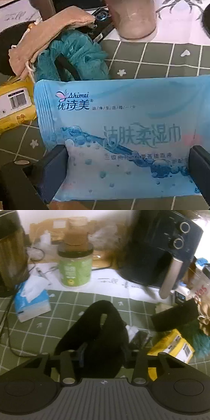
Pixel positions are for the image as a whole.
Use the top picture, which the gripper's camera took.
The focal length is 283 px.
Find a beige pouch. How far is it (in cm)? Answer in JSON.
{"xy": [50, 36], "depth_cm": 32.4}
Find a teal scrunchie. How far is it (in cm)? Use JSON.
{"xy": [77, 55], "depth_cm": 35.0}
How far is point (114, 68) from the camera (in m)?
0.447
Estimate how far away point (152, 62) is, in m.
0.439
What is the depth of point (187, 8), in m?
0.501
